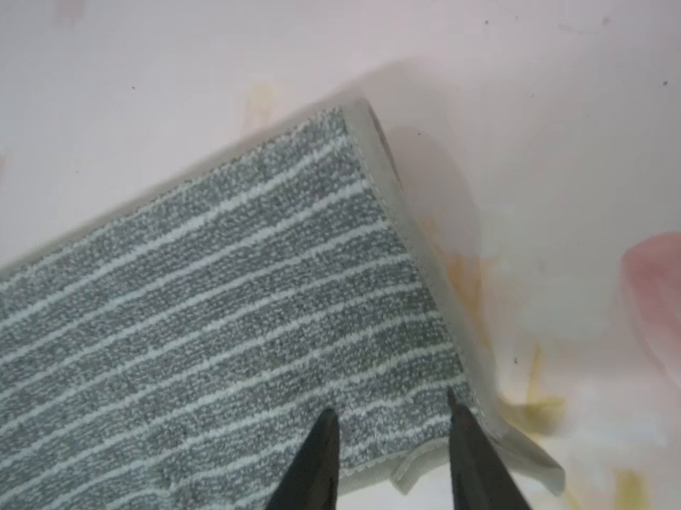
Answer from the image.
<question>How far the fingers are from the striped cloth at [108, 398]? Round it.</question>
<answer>13 cm</answer>
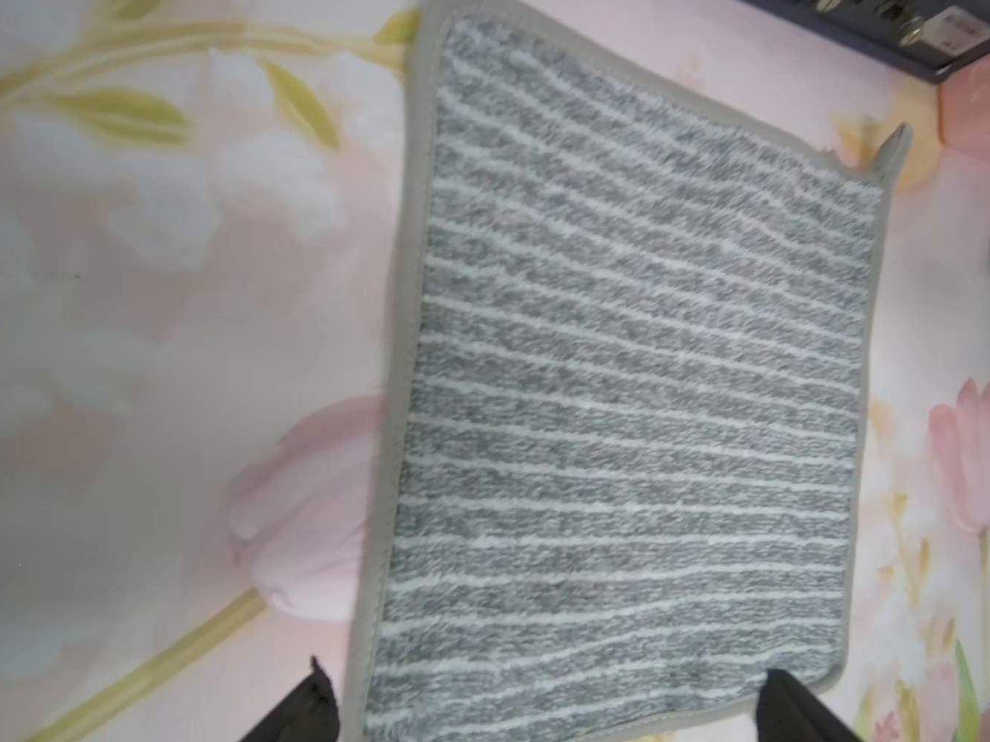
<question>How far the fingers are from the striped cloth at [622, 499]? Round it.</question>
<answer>11 cm</answer>
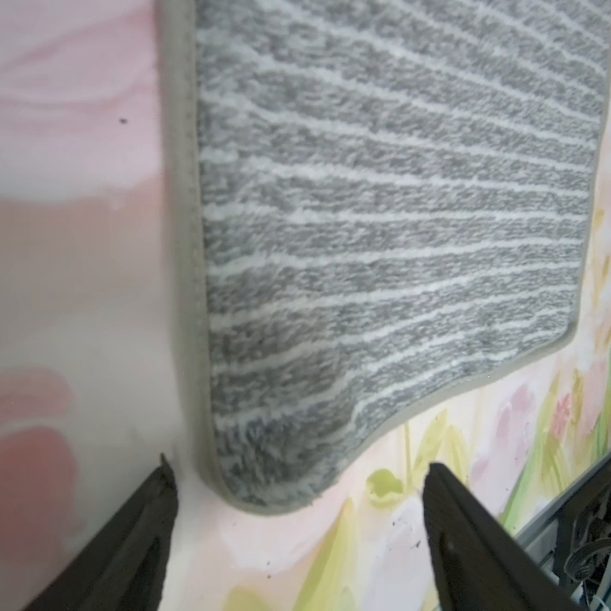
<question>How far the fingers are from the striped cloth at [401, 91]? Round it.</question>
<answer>11 cm</answer>
